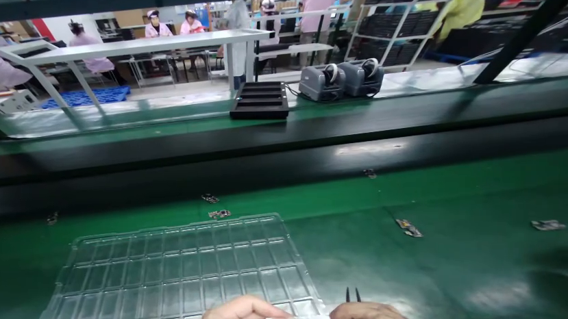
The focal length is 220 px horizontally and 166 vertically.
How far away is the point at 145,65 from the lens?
383.3 cm

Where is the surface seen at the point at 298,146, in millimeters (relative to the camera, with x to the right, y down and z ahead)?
(38, -51, 738)

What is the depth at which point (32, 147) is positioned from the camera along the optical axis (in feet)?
1.937

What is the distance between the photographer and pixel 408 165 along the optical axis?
67.0 cm

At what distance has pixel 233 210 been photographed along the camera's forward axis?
1.457 feet

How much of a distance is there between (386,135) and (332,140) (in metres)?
0.187

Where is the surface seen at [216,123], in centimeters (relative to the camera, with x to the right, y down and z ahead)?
(-25.9, -18.7, 83.2)

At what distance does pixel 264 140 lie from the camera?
85.6 cm

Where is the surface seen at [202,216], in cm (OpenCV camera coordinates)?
(-16.8, 16.0, 41.4)

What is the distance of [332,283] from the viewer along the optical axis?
0.327 m

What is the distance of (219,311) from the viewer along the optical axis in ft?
0.527

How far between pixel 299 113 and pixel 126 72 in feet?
13.232

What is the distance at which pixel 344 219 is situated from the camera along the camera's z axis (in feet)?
1.509

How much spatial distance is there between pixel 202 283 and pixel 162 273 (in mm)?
72

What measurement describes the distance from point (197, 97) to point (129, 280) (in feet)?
3.395

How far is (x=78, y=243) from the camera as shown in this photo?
11.63 inches

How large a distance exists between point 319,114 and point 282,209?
62.7 cm
